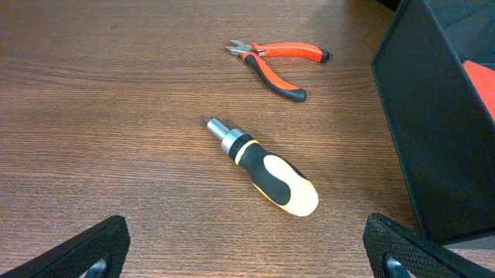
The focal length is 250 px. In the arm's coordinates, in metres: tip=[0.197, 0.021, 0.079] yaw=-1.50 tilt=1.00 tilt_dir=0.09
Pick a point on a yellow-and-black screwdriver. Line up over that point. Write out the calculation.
Yellow-and-black screwdriver: pixel (281, 182)
Where the gripper would land: (251, 257)
Error right in the image ≈ 0.021 m
Error up in the image ≈ 0.044 m
Image right, in the arm's axes = (cos(yaw), sin(yaw)) = (cos(-1.50), sin(-1.50)) = (0.071, -0.997)
Image up, in the arm's axes = (-sin(yaw), cos(yaw)) = (0.997, 0.071)
Move = error right * image right + error up * image up = 0.021 * (0.071, -0.997) + 0.044 * (0.997, 0.071) = (0.045, -0.018) m
New position = tip + move = (0.197, 0.021) + (0.045, -0.018) = (0.242, 0.003) m
Distance to move = sqrt(0.045^2 + (-0.018)^2) = 0.048 m
Lined up to begin with (within 0.02 m)? 0.048 >= 0.02, so no
